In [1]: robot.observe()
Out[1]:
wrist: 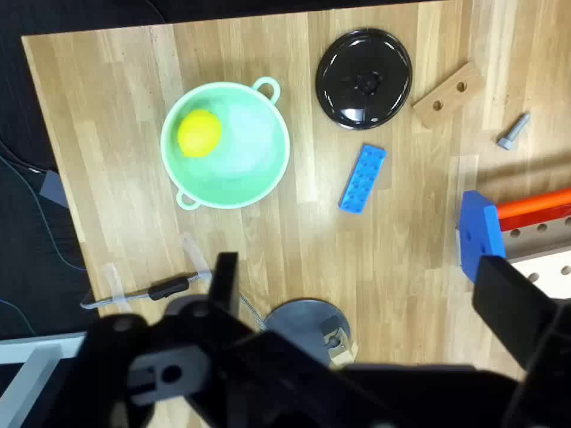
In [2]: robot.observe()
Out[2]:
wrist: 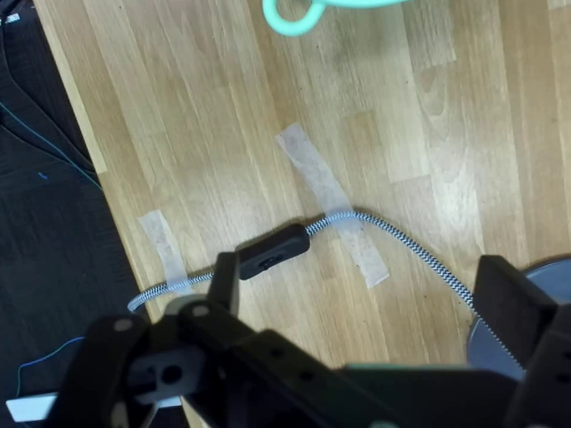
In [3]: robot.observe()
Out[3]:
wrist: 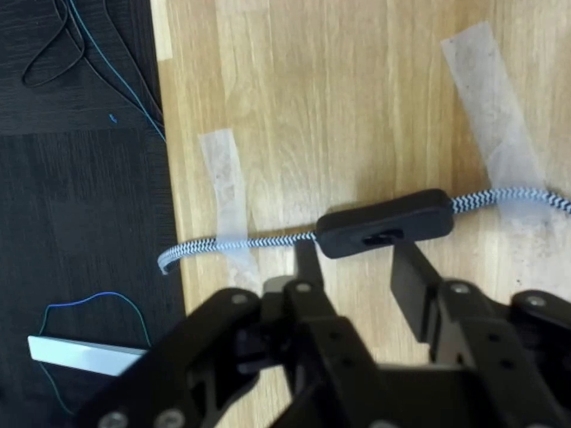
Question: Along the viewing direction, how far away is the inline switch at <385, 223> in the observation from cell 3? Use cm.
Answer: 17.9 cm

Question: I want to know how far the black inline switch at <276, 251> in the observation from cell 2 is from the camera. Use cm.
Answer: 29.3 cm

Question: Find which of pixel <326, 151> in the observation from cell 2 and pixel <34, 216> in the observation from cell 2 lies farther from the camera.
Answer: Pixel <34, 216> in the observation from cell 2

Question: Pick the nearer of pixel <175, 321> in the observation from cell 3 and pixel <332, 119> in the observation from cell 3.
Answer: Pixel <332, 119> in the observation from cell 3

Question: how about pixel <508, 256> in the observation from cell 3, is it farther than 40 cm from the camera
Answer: No

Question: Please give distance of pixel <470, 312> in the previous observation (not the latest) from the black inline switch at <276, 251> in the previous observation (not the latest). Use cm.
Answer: 14.8 cm

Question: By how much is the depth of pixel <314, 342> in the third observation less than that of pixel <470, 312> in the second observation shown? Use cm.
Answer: 22.2 cm

